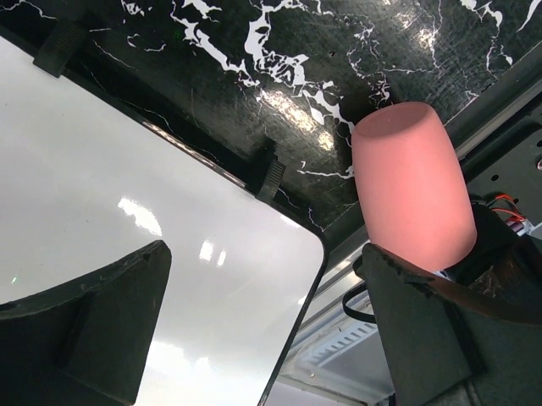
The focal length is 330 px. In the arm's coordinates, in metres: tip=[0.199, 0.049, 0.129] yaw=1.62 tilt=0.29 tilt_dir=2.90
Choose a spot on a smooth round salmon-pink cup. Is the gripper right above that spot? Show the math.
Smooth round salmon-pink cup: pixel (415, 202)
Spot straight below the gripper: (256, 142)
Error right in the image ~ 0.096 m
Error up in the image ~ -0.013 m
Image right, in the arm's axes = (cos(yaw), sin(yaw)) = (cos(1.62), sin(1.62)) = (-0.049, 0.999)
Image up, in the arm's axes = (-sin(yaw), cos(yaw)) = (-0.999, -0.049)
Move = error right * image right + error up * image up = 0.096 * (-0.049, 0.999) + (-0.013) * (-0.999, -0.049) = (0.008, 0.097) m
New position = tip + move = (0.199, 0.049) + (0.008, 0.097) = (0.207, 0.146) m
Distance to move = sqrt(0.008**2 + 0.097**2) = 0.097 m
Lined up (within 0.02 m)? 0.097 >= 0.02, so no
